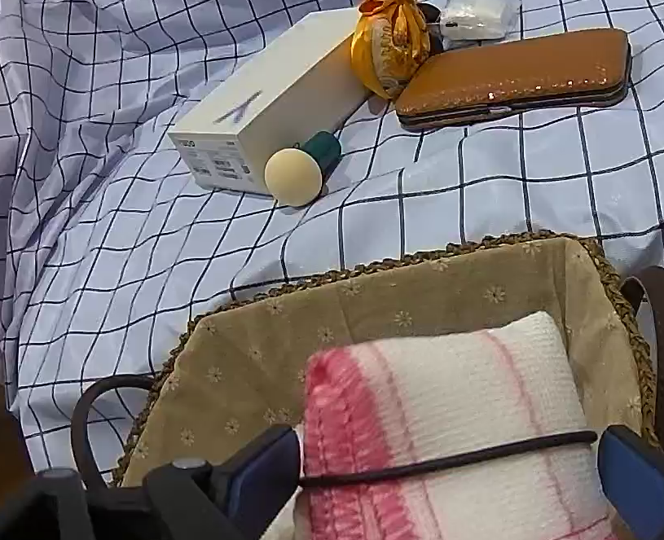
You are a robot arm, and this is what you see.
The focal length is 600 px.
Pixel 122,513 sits 8.5 centimetres from the camera.
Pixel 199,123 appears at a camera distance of 42.8 centimetres.
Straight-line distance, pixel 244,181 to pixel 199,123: 5.6 centimetres.
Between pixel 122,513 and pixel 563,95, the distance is 32.6 centimetres.
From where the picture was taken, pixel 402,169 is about 34.6 centimetres away.
